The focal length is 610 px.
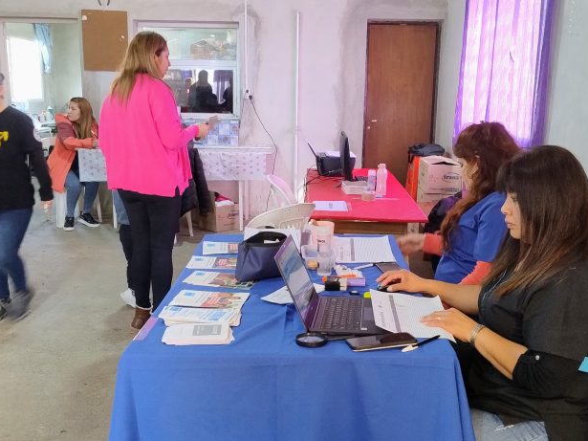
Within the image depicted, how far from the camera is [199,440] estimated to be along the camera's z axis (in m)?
1.48

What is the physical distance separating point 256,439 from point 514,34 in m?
3.16

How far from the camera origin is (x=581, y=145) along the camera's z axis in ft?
9.48

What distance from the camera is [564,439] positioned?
1.47 metres

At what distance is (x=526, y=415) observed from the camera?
152 cm

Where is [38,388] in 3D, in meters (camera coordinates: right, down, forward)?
(-1.11, 0.73, 2.66)

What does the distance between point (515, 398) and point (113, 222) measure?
4948 mm

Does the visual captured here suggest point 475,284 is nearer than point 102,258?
Yes

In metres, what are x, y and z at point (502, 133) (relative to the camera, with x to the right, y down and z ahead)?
(0.75, -0.31, 2.18)

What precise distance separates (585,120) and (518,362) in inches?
71.3

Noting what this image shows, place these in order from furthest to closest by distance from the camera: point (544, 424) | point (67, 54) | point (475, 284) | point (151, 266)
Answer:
point (67, 54) > point (151, 266) > point (475, 284) > point (544, 424)

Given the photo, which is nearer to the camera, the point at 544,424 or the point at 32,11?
the point at 544,424

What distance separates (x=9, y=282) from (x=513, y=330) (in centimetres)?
321

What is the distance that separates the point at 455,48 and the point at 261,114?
6.37 ft

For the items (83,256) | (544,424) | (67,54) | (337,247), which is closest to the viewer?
(544,424)

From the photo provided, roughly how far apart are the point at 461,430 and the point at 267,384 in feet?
1.58

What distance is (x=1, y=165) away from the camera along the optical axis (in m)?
3.00

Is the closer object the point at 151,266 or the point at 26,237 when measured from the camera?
the point at 151,266

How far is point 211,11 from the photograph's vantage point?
5.82 metres

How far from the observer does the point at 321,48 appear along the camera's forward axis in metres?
5.88

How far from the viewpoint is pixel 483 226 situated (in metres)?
2.06

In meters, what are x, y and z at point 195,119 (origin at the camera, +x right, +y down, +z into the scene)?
(-0.98, -1.01, 6.06)

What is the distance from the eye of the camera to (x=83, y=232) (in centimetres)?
546
